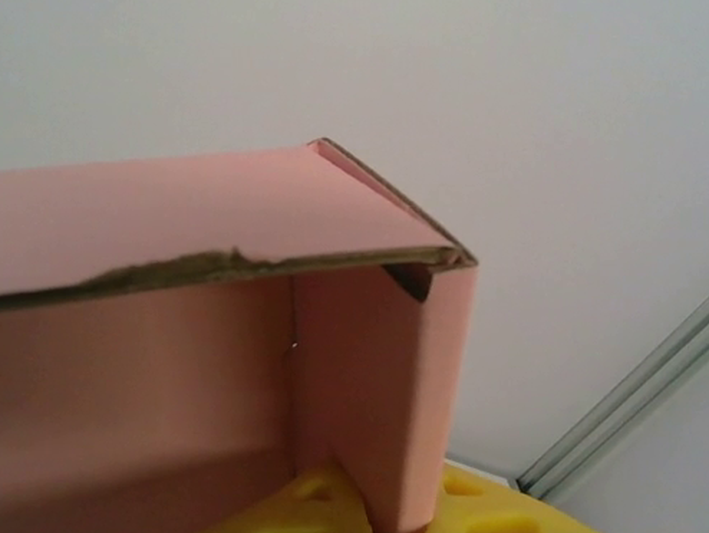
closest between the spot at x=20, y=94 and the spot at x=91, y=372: the spot at x=91, y=372
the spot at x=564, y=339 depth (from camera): 566 millimetres
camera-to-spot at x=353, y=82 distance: 401 millimetres
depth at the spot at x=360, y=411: 78 millimetres
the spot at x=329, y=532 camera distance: 70 millimetres
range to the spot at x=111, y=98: 390 millimetres
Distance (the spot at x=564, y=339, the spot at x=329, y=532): 544 millimetres
